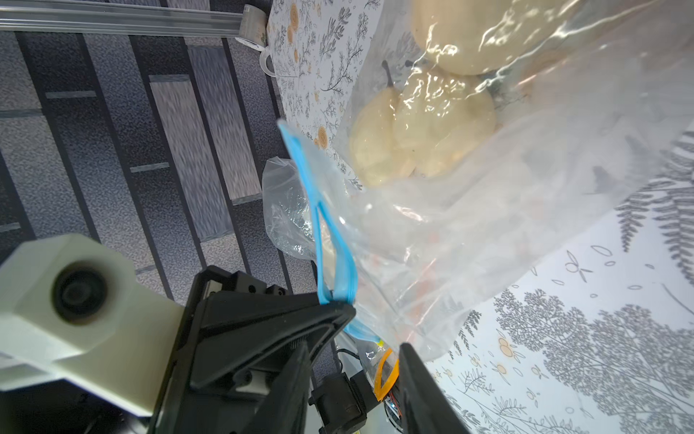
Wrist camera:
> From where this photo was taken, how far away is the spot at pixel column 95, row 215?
507 mm
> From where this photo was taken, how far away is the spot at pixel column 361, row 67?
308 mm
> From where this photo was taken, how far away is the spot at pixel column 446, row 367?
311 mm
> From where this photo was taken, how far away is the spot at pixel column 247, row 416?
138 mm
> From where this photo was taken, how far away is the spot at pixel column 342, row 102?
367 mm
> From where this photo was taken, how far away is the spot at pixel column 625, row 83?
126 mm
